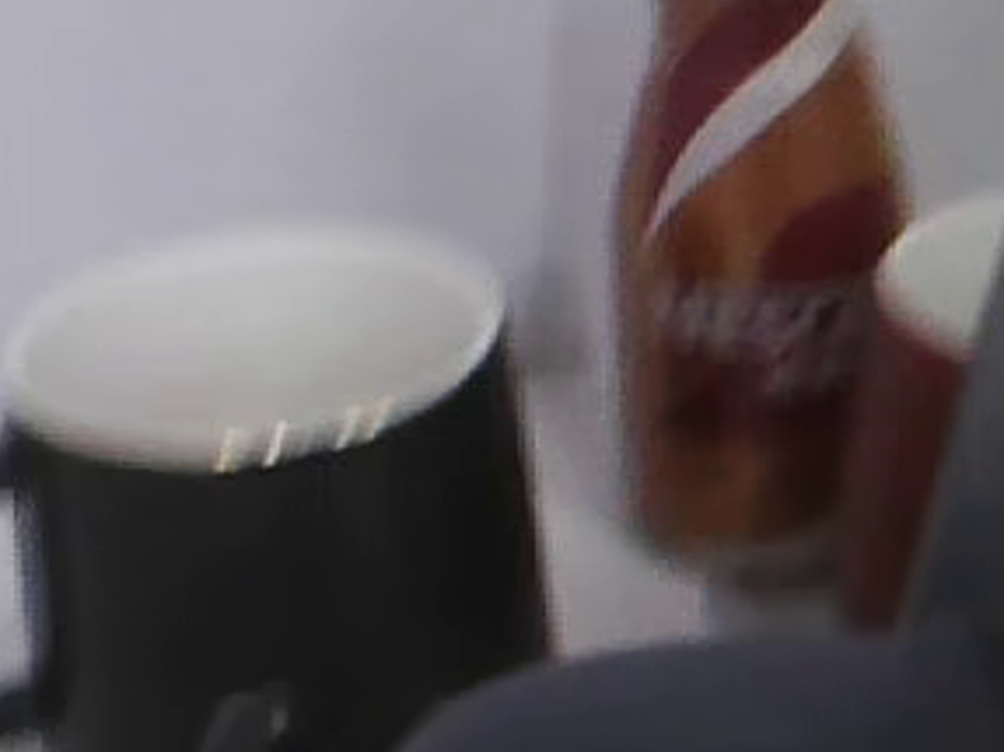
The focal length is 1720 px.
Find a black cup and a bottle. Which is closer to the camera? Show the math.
Black cup: pixel (260, 463), depth ≈ 23.8 cm
Bottle: pixel (757, 208), depth ≈ 31.7 cm
Depths: 23.8 < 31.7
Answer: black cup
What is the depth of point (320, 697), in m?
0.252
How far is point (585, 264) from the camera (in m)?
0.433
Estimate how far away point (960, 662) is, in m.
0.084
